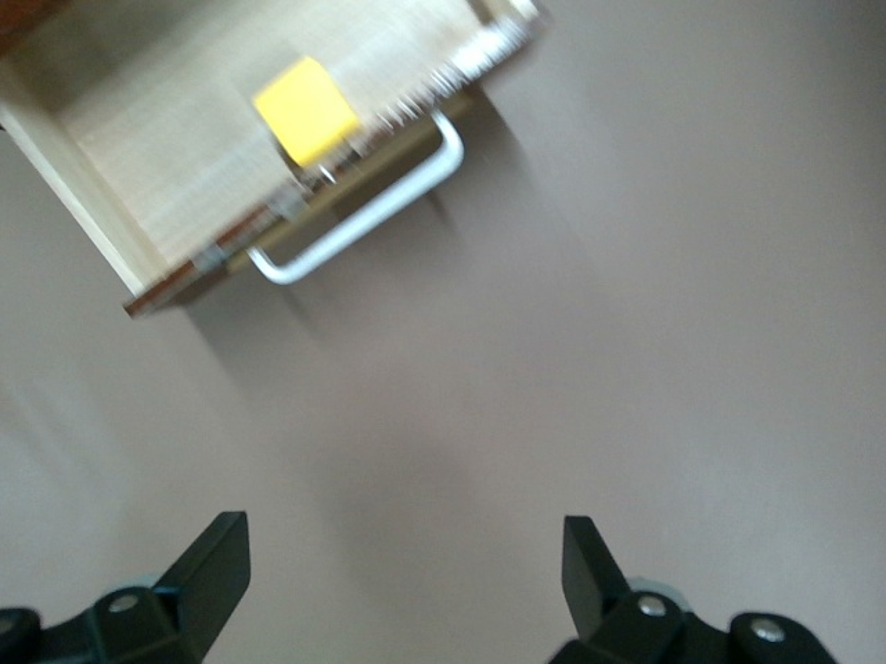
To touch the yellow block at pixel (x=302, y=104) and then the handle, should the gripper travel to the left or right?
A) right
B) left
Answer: A
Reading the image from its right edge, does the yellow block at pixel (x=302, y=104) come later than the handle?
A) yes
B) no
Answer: A
